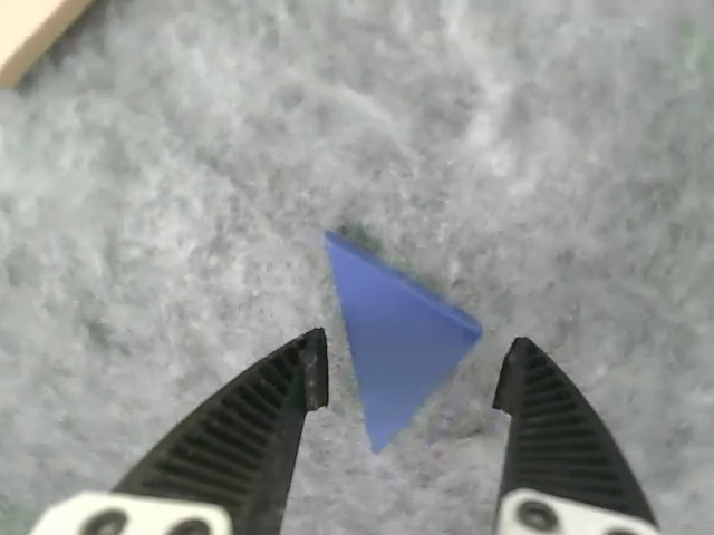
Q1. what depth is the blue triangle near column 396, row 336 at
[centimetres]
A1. It's about 12.4 cm away.

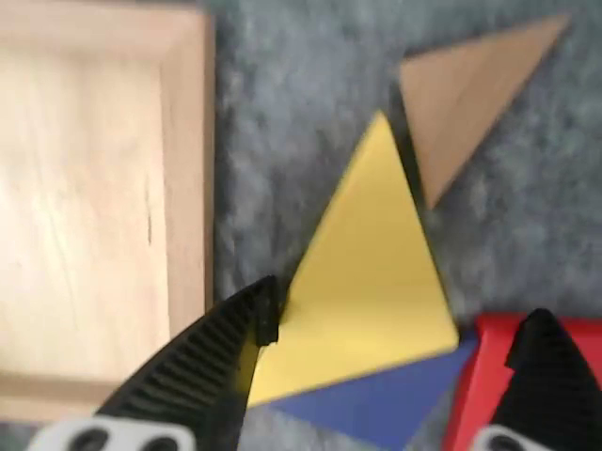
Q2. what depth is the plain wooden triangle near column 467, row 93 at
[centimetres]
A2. It's about 9.2 cm away.

